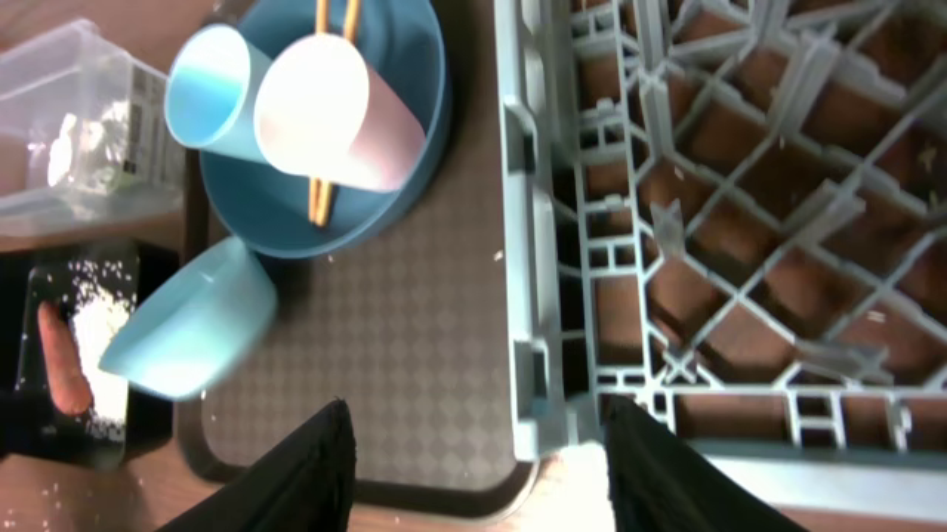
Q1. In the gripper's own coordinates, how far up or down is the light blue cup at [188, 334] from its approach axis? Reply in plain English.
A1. The up/down move of the end effector in its own frame that lines it up with the light blue cup at [188, 334] is 9.0 centimeters down.

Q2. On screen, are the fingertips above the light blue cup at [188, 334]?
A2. No.

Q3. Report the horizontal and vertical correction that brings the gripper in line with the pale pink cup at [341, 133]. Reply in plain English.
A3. Depth aside, aligning with the pale pink cup at [341, 133] needs a move of 6.8 centimeters to the left and 2.9 centimeters up.

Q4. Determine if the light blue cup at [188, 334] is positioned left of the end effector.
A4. yes

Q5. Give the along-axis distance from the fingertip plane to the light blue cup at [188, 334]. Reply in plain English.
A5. The gripper's remaining advance to be level with the light blue cup at [188, 334] is 17.4 centimeters.

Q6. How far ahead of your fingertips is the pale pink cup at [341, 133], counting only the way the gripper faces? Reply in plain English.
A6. Measured along the approach axis, the fingertips are short of the pale pink cup at [341, 133] by 18.2 centimeters.

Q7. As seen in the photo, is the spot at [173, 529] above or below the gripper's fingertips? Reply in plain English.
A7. The spot at [173, 529] appears below the gripper's fingertips in the photo.

